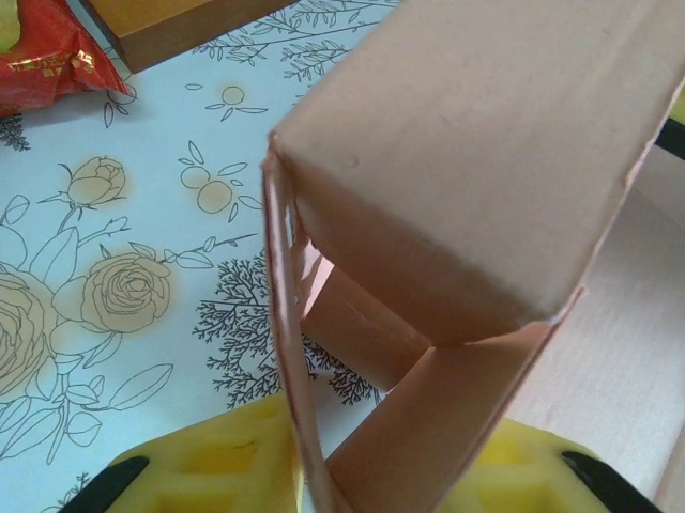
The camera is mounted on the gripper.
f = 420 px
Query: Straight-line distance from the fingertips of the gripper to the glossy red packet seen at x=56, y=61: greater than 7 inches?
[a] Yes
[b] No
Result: [b]
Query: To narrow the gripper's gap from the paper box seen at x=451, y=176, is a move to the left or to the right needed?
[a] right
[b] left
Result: [a]
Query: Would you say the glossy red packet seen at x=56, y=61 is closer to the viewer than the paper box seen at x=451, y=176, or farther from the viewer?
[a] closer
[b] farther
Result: [b]
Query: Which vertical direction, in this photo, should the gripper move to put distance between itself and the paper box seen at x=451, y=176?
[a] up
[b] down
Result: [b]
